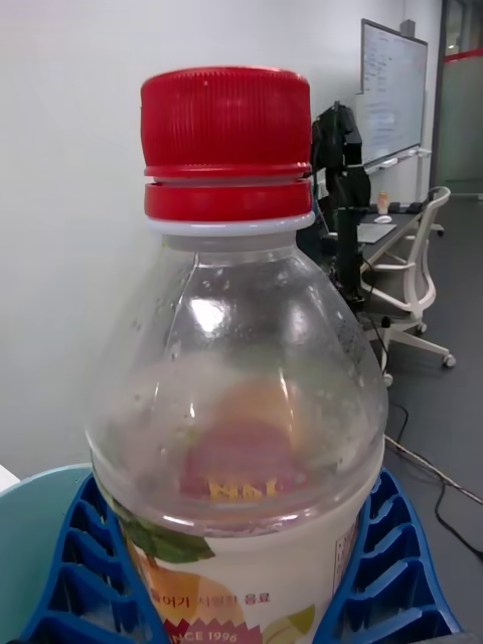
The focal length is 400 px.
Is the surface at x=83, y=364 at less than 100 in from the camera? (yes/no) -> yes
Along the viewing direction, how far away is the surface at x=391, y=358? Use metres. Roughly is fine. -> 2.29 m
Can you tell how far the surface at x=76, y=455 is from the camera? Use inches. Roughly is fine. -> 63 in
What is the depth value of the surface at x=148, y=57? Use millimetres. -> 1565 mm
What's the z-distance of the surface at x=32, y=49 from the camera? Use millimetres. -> 1225 mm
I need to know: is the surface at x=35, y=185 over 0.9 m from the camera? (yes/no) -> yes
